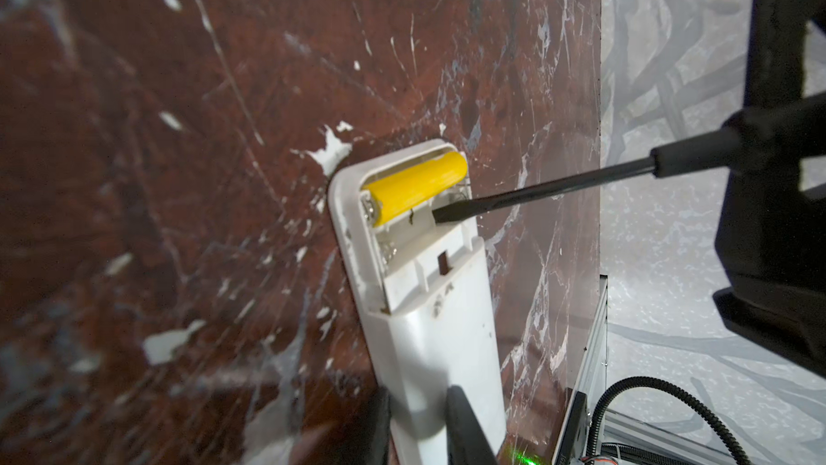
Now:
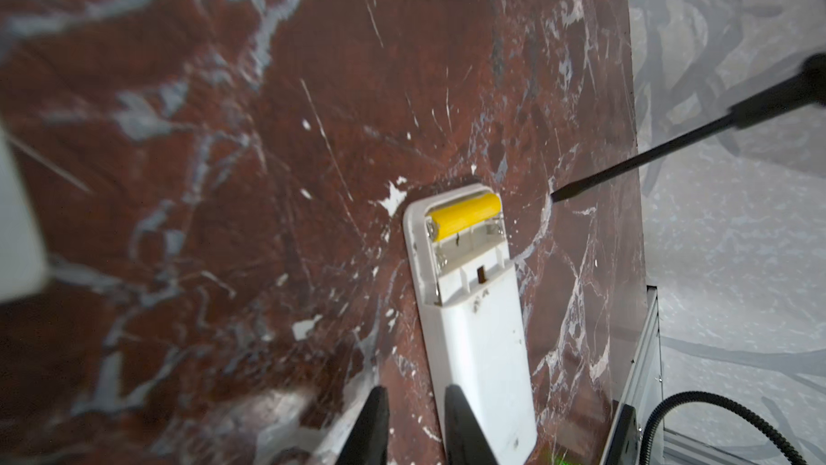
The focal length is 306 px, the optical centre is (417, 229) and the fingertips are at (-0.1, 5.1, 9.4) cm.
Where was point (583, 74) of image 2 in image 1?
[560, 46]
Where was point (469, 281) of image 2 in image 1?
[426, 275]
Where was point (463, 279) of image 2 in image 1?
[418, 274]
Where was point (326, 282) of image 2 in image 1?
[214, 268]
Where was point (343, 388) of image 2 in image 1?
[244, 427]
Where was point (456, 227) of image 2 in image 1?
[409, 202]
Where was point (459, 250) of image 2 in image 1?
[413, 230]
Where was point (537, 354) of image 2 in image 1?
[504, 350]
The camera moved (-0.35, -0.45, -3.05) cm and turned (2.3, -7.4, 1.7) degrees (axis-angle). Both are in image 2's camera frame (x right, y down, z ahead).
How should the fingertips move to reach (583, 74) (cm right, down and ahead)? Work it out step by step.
Same point in image 1: (560, 46)
Lens distortion: small
Without the rotation = (560, 46) rotated by (-2.3, 7.4, -1.7) degrees = (601, 45)
Shift in y = 45 - 74 = -29 px
Pixels from centre = 45 - 229 = -184 px
Depth = (focal length * move down - pixels from centre * move ahead) / shift = (306 * (-0.45) - (-184) * (-3.05)) / (-29) = (-137.7 - 561.2) / (-29) = -698.9 / (-29) = 24.1 cm
Right of the camera: about 13.2 cm
Down from the camera: about -11.5 cm
Offset = (right, down, depth) - fingertips = (13.2, -11.5, 24.1) - (-0.1, 5.1, 9.4) = (13.3, -16.6, 14.7) cm
Between the fingers? no
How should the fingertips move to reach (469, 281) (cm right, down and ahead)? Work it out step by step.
Same point in image 1: (426, 275)
Lens distortion: small
Without the rotation = (426, 275) rotated by (-2.3, 7.4, -1.7) degrees = (468, 287)
Shift in y = 287 - 281 = 6 px, too small to triangulate
Depth: about 10.9 cm
Right of the camera: about 1.8 cm
Down from the camera: about 1.7 cm
Offset = (right, down, depth) - fingertips = (1.8, 1.7, 10.9) - (-0.1, 5.1, 9.4) = (1.9, -3.4, 1.5) cm
Between the fingers? no
